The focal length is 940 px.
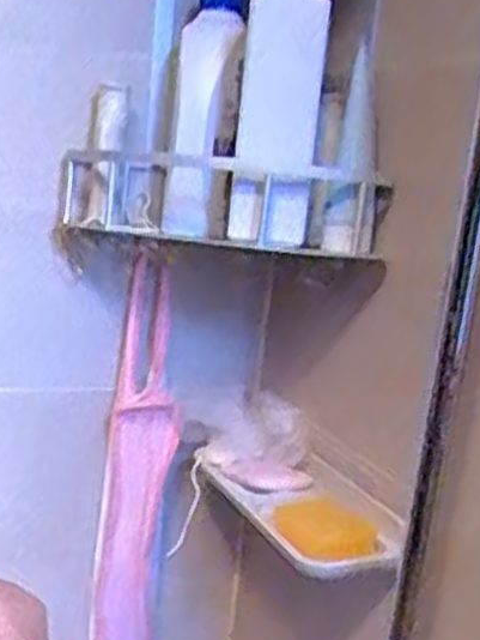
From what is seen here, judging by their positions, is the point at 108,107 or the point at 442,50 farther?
the point at 108,107

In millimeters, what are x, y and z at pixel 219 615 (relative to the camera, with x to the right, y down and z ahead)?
(-21, 318, 994)

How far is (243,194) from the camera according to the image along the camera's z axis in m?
0.724

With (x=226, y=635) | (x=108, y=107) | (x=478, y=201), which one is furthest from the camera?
(x=226, y=635)

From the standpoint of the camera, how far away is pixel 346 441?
2.569 feet

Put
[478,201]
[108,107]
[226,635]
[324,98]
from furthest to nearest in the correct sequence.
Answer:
1. [226,635]
2. [108,107]
3. [324,98]
4. [478,201]

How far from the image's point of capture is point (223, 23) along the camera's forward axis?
78.1cm

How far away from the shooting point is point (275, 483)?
0.798 m

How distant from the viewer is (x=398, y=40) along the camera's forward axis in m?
0.713

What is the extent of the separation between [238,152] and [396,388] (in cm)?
21.7

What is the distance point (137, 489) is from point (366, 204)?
1.142ft

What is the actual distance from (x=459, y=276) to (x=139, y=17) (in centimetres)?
40.0

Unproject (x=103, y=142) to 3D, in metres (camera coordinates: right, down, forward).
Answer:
(-0.116, -0.149, 0.807)

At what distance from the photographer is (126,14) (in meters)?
0.809

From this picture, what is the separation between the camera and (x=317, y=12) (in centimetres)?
72.3

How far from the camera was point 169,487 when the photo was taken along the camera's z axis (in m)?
0.893

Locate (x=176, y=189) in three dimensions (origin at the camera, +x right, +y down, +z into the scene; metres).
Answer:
(-0.055, -0.110, 0.813)

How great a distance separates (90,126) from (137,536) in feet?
1.242

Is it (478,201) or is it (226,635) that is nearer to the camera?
(478,201)

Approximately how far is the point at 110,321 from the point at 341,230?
255 millimetres

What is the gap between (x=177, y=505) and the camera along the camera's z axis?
0.882 meters

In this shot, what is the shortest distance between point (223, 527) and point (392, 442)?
0.304 m

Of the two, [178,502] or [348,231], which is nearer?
[348,231]
